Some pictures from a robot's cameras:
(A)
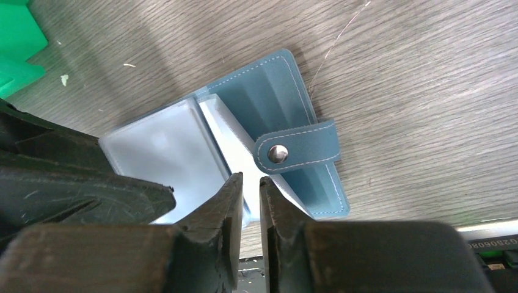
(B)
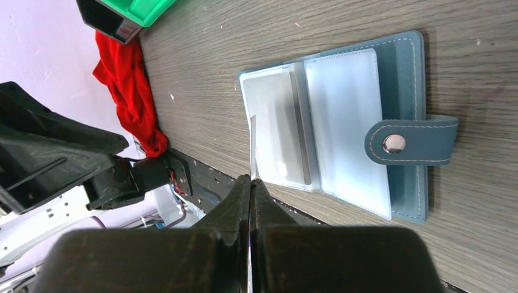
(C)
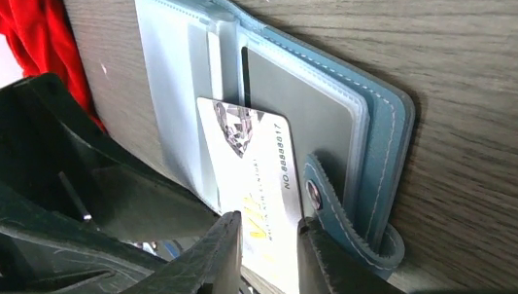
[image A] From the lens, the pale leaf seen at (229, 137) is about 157 millimetres away.
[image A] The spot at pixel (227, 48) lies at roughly 163 millimetres from the camera.
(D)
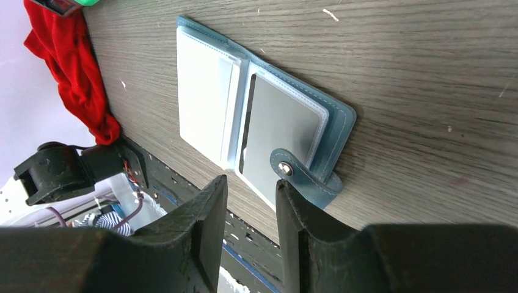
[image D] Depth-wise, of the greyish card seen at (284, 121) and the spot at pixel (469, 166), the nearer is the spot at pixel (469, 166).
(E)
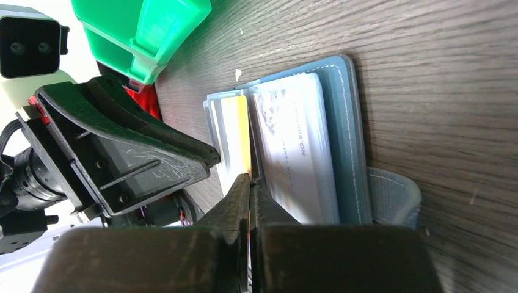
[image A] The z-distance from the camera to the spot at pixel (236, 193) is 118 millimetres.
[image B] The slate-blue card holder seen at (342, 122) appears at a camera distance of 161 millimetres.
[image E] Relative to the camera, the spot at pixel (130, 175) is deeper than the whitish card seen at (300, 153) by 68 millimetres.
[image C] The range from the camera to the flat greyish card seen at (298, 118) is 130 millimetres.
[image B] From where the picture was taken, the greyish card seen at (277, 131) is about 205 millimetres away.
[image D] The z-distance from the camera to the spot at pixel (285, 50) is 145 millimetres.
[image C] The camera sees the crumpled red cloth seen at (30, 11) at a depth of 433 millimetres.
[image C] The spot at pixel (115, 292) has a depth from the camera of 180 millimetres.
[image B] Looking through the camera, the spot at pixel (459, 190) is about 133 millimetres away.
